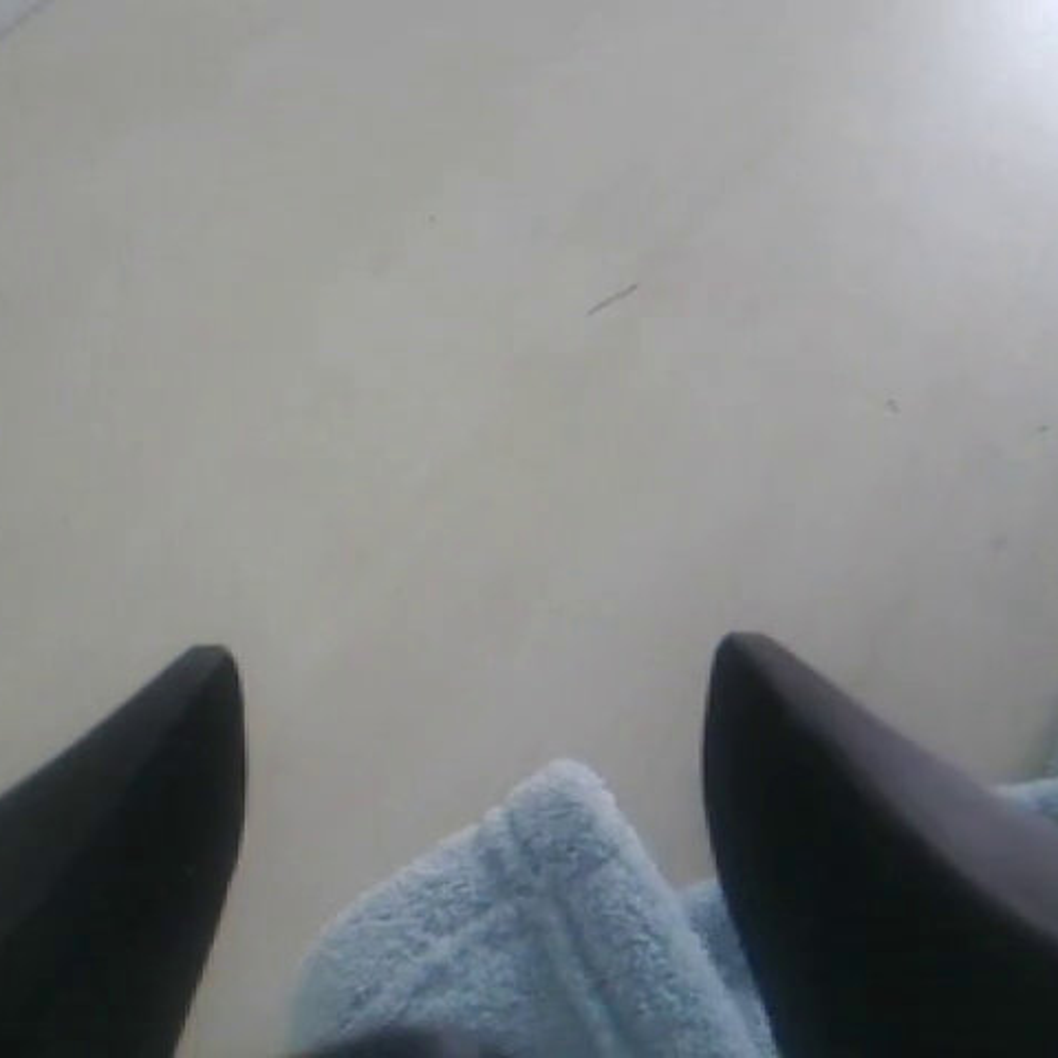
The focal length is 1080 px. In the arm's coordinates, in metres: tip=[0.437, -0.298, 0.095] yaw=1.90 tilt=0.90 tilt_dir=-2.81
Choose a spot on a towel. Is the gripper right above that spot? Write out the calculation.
Towel: at (514, 975)
Where the gripper would land: (482, 927)
Gap right in the picture ≈ 0.007 m
Gap up in the picture ≈ -0.009 m
Picture right, in the arm's axes = (cos(yaw), sin(yaw)) = (cos(1.90), sin(1.90)) = (-0.323, 0.946)
Picture up, in the arm's axes = (-sin(yaw), cos(yaw)) = (-0.946, -0.323)
Move = gap right * picture right + gap up * picture up = 0.007 * (-0.323, 0.946) + (-0.009) * (-0.946, -0.323) = (0.006, 0.010) m
New position = tip + move = (0.437, -0.298) + (0.006, 0.010) = (0.443, -0.288) m
Distance to move = sqrt(0.006^2 + 0.010^2) = 0.012 m
Lined up (within 0.02 m)? 0.012 < 0.02, so yes
